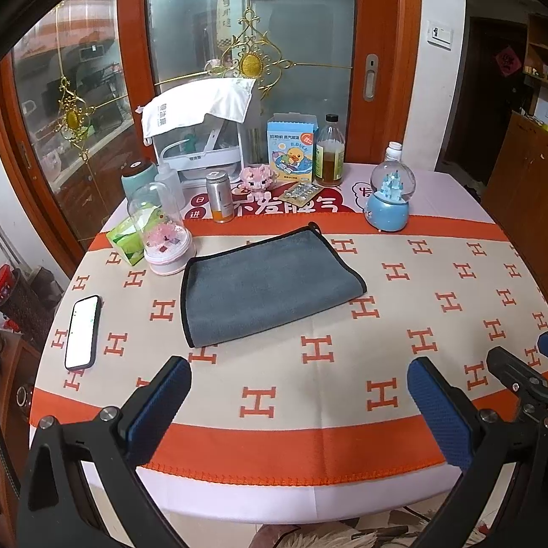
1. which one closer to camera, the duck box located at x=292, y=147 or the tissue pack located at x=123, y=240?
The tissue pack.
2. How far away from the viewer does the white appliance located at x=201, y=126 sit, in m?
Around 0.552 m.
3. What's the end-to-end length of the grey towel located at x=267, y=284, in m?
Around 0.298 m.
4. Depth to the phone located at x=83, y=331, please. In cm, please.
Around 36.8 cm.
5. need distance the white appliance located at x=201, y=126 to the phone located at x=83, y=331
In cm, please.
Around 55.8 cm.
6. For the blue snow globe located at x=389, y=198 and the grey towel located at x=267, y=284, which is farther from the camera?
The blue snow globe.
